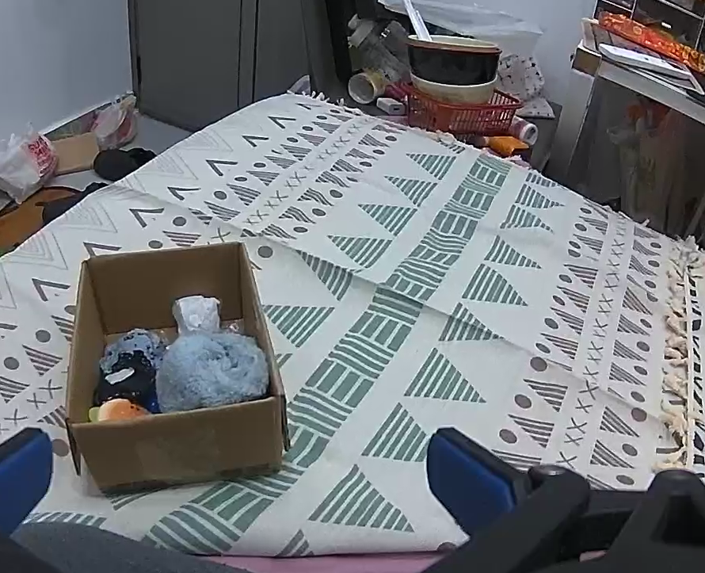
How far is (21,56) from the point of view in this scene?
4.414ft

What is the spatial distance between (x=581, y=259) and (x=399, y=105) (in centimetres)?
51.2

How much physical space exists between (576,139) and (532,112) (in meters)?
0.217

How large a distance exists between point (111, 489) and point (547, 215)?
645 millimetres

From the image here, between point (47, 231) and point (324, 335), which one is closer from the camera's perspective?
point (324, 335)

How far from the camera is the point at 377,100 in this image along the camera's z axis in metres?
1.093

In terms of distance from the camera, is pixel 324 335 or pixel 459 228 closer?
pixel 324 335

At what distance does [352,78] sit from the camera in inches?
43.07

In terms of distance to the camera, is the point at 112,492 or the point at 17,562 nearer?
the point at 17,562

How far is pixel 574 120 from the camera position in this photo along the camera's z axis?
89.9 cm

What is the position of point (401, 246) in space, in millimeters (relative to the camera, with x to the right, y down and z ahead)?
(59, -48, 706)

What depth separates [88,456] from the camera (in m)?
0.369

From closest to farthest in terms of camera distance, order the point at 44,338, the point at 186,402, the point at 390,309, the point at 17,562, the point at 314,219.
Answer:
the point at 17,562
the point at 186,402
the point at 44,338
the point at 390,309
the point at 314,219

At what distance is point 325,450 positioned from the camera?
1.538 feet

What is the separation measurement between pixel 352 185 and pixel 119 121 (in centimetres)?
115.7

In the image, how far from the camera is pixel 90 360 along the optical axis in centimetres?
46.0

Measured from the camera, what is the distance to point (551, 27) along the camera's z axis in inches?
45.26

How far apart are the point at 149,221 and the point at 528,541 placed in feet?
2.203

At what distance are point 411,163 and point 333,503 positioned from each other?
559 mm

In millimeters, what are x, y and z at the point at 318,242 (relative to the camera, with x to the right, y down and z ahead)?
(-40, -52, 696)

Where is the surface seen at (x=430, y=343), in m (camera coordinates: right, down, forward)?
(0.078, 0.056, 0.579)

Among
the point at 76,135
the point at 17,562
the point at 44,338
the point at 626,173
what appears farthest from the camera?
the point at 76,135

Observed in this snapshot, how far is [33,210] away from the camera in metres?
1.357
